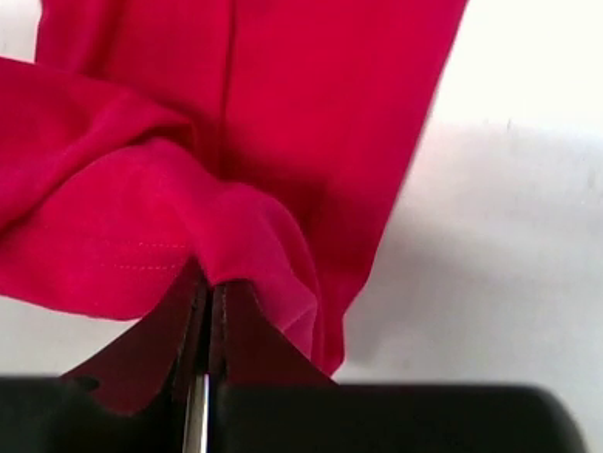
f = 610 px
Prompt: Need to know the nearer one: the spot at pixel (224,251) or the spot at pixel (373,11). Reply in plain English.
Response: It looks like the spot at pixel (224,251) is nearer.

Prompt: What's the length of the vector from the spot at pixel (571,268) to the spot at pixel (359,218), in centimetres? Reply in plain English.
Response: I get 8.0 centimetres.

Prompt: Find the depth of the spot at pixel (359,218). Use centimetres. Reply in plain English.
Response: About 25.0 centimetres from the camera.

Prompt: Let me know the depth of the spot at pixel (370,347). Use centimetres. Reply in plain English.
Response: Somewhere near 26.7 centimetres.

Prompt: How far into the scene is the spot at pixel (571,268), counting from the camera, in centimetres? Reply in plain English.
Response: I'd estimate 23.5 centimetres.

Prompt: Tell me how far into the scene the spot at pixel (249,373) sits, measured from the camera. Use centimetres. Reply in plain English.
Response: It's about 8.1 centimetres away.

